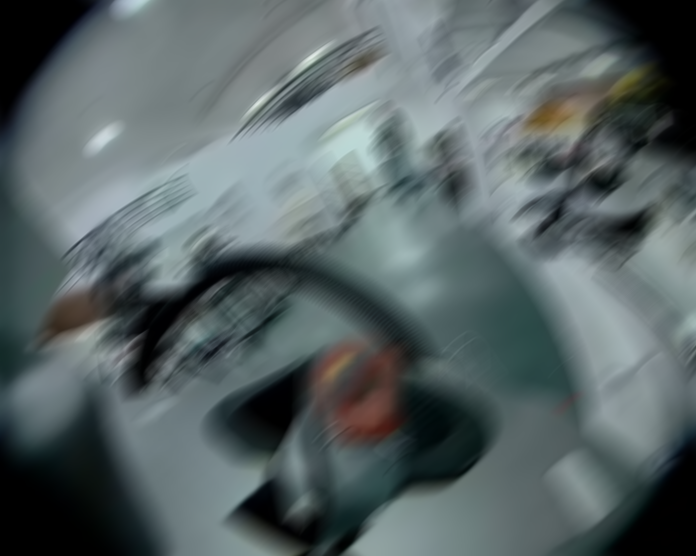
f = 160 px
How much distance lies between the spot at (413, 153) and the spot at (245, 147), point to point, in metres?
3.92 meters
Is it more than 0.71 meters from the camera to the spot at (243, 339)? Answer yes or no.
yes
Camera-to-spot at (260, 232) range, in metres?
3.11 meters
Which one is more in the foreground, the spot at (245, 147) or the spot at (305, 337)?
the spot at (305, 337)
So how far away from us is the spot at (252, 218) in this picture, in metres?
2.98 meters
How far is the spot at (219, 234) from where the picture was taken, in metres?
3.31 meters
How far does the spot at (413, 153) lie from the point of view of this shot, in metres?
3.47 meters
